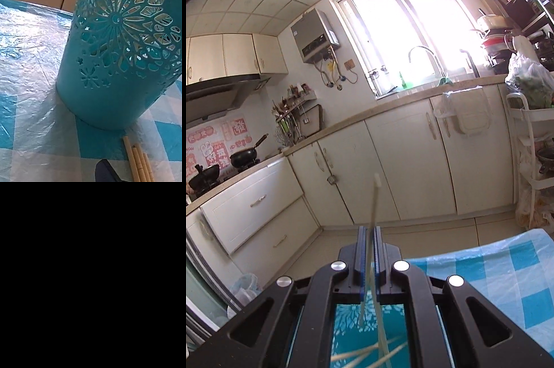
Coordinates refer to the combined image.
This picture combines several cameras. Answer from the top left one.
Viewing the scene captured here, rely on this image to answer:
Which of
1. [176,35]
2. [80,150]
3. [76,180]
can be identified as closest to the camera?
[176,35]

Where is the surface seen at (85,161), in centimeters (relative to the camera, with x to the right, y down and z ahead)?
(-0.2, 5.7, 15.6)

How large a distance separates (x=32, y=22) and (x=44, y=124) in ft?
0.62

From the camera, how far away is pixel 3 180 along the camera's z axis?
0.373ft

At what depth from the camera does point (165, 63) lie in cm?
13.5

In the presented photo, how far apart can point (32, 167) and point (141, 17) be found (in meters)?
0.13

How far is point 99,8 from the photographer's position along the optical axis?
0.13m

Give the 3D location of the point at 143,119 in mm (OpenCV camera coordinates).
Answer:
(65, 32, 234)

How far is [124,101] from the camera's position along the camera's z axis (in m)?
0.16

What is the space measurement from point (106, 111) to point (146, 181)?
0.07 m

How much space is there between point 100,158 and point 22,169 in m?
0.07

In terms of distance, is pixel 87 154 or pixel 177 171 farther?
pixel 177 171

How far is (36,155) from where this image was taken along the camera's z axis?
14.0 cm

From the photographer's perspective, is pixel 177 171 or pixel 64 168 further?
pixel 177 171

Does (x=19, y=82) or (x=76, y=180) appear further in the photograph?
(x=19, y=82)

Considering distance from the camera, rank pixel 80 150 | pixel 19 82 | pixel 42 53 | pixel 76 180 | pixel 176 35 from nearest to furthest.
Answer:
pixel 176 35, pixel 76 180, pixel 80 150, pixel 19 82, pixel 42 53

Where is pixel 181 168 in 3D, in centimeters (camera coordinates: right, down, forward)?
(11.1, 8.3, 20.3)

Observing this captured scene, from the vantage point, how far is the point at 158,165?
19.0 centimetres

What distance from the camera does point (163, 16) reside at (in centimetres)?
11.3

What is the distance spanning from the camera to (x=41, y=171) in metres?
0.13

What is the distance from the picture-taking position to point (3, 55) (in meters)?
0.20

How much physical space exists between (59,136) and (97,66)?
65 mm

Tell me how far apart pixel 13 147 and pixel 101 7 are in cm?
12.0
